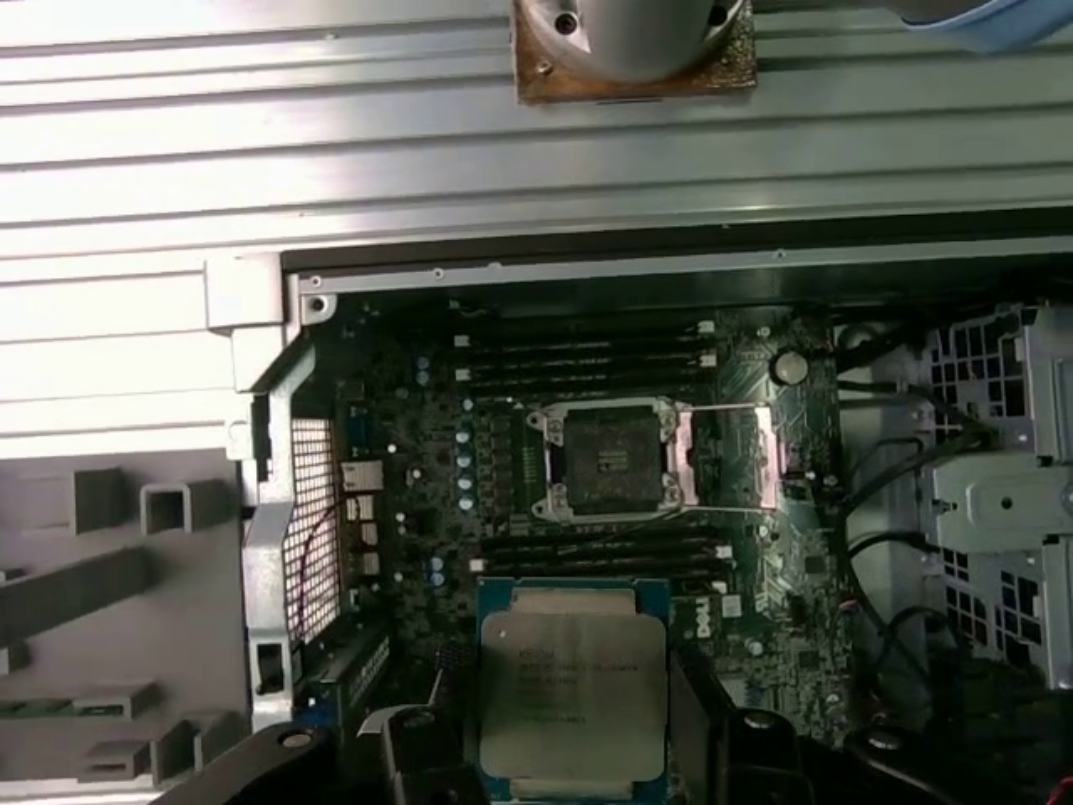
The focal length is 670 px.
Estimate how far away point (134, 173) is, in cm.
44.4
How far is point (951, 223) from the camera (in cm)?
26.4
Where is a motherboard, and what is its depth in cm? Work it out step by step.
Pixel: (627, 443)
Edge pixels: (346, 514), (824, 526)
Span in the image = sqrt((824 - 346)^2 + (526 - 514)^2) = 478 px
True span ≈ 29.0 cm
Distance = focal length * true span / span in the image = 670 * 29.0 / 478 = 40.6 cm
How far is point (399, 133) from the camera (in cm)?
44.2
